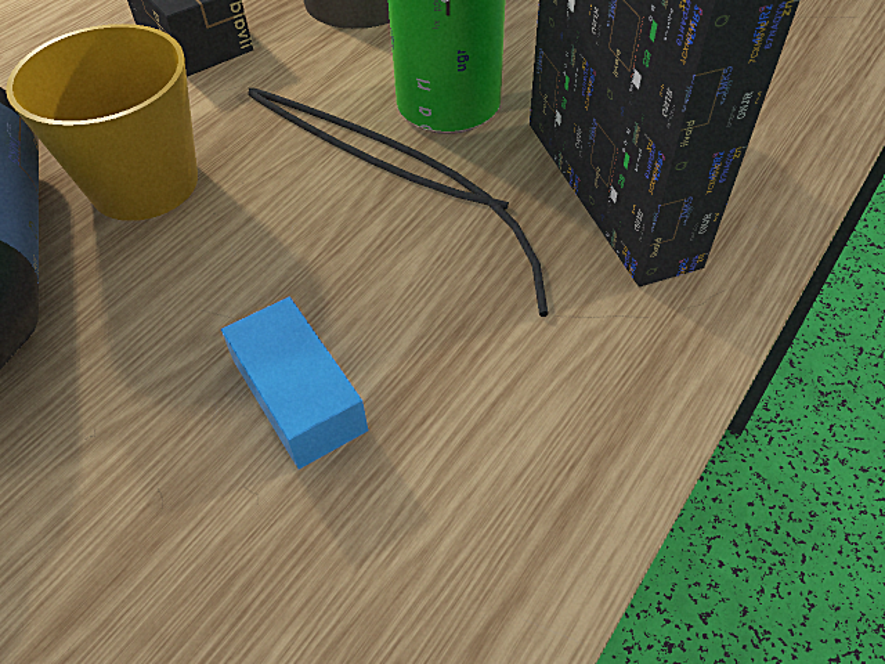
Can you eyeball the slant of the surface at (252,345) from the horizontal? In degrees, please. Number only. 0
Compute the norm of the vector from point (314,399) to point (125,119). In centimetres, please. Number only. 17.1
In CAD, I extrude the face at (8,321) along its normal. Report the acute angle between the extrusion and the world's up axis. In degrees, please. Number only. 85
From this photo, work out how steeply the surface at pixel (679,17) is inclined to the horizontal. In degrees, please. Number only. 90
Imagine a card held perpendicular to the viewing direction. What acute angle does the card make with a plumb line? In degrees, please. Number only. 52
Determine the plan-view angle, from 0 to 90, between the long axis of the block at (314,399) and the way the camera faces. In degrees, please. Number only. 31
